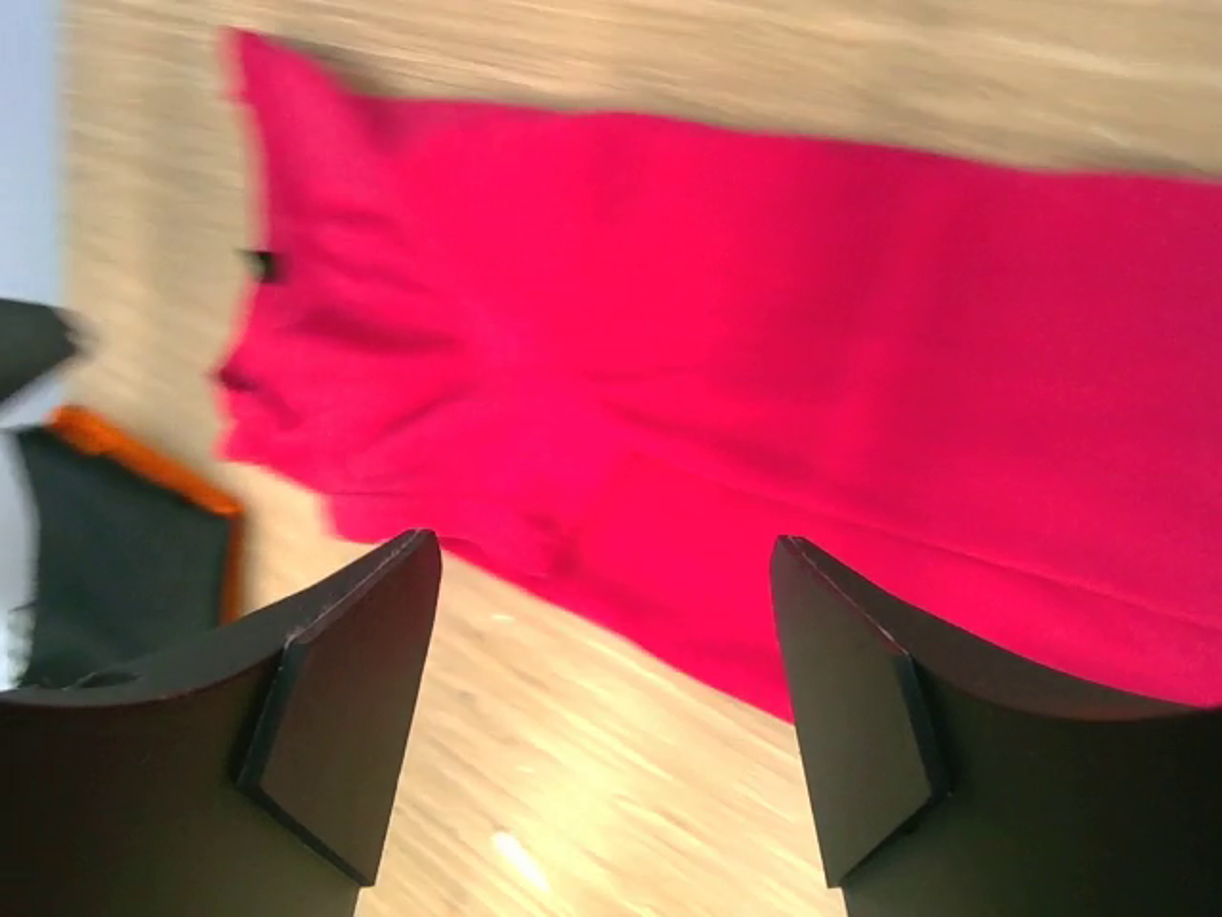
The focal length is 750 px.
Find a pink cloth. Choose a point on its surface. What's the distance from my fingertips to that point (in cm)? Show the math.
Where the fingertips would meet: pixel (599, 548), depth: about 14.9 cm
Pink cloth: pixel (617, 352), depth: about 27.8 cm
Forward = object depth - fingertip depth = 27.8 - 14.9 = 12.9 cm
Right of the fingertips: about 0.4 cm
Down from the fingertips: about -5.7 cm
Distance = sqrt(forward^2 + right^2 + down^2) = sqrt(12.9^2 + 0.4^2 + (-5.7)^2) = 14.1 cm
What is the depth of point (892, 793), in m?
0.08
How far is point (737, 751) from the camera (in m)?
0.30
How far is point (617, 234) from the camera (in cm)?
26.9
